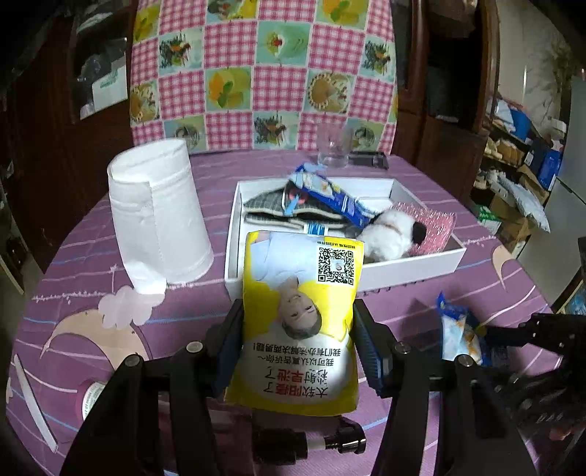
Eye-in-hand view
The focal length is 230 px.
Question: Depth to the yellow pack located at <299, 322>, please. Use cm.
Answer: About 9.7cm

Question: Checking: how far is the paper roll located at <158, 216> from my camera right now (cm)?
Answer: About 16.6cm

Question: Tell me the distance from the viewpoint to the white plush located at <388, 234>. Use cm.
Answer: About 21.1cm

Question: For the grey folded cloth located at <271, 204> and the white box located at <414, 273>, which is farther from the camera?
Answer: The grey folded cloth

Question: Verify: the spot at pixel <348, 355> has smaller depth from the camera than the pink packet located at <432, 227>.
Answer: Yes

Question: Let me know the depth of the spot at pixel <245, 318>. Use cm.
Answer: About 10.3cm

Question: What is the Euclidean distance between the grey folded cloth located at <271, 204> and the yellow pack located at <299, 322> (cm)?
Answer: About 20.6cm

